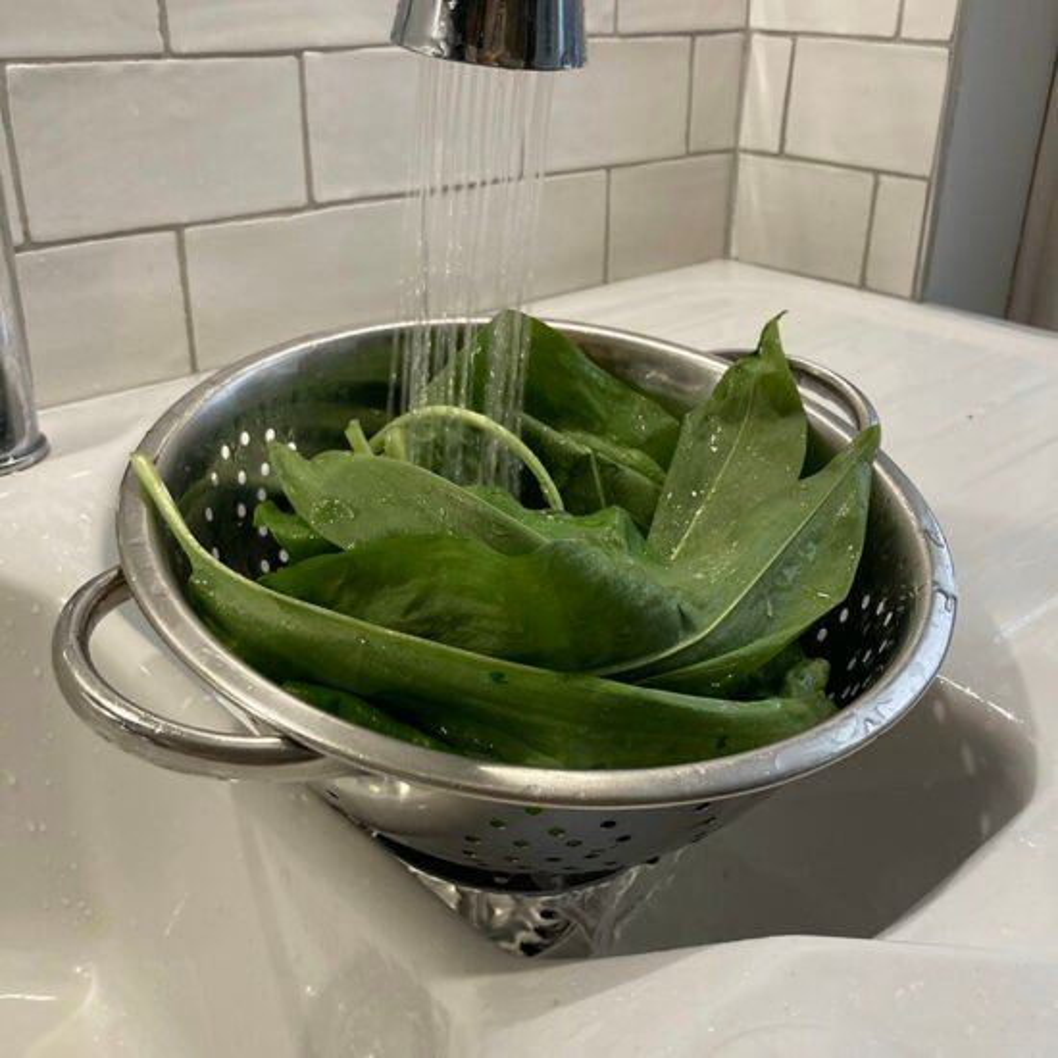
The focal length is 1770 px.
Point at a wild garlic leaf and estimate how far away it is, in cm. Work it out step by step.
Position in the image: (468, 680)
Edge pixels: (191, 593), (820, 720)
Span in the image = √((820 - 191)² + (720 - 593)²) = 642 px
True span ≈ 18.3 cm
Distance = focal length · true span / span in the image = 1770 · 18.3 / 642 = 50.5 cm
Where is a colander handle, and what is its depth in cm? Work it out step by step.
Position in the image: (160, 728)
Edge pixels: (56, 635), (302, 781)
Span in the image = √((302 - 56)² + (781 - 635)²) = 286 px
True span ≈ 7.8 cm
Distance = focal length · true span / span in the image = 1770 · 7.8 / 286 = 48.3 cm
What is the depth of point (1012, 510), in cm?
71.5
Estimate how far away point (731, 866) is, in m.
0.692
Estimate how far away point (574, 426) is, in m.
0.687
